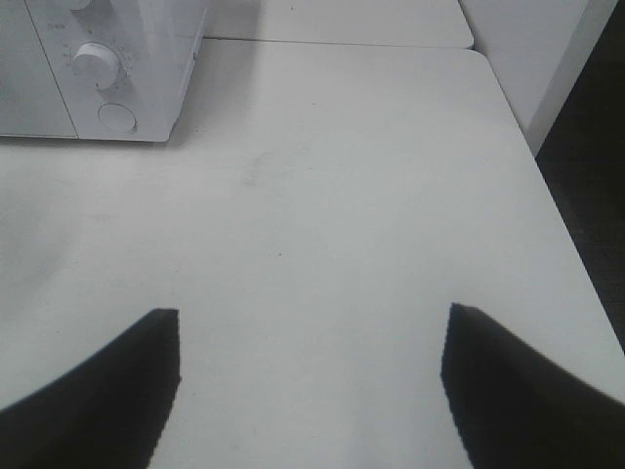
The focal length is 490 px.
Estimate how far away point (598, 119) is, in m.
1.779
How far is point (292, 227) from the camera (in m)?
0.468
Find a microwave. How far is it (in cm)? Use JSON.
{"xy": [94, 68], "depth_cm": 43.1}
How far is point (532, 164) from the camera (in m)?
0.549
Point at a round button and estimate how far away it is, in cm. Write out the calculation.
Location: (115, 117)
Edge pixels: (99, 118), (135, 118)
Apparent span = 135 - 99 = 36 px
True span ~ 3.6 cm
Distance = focal length * true span / apparent span = 490 * 3.6 / 36 = 49.0 cm
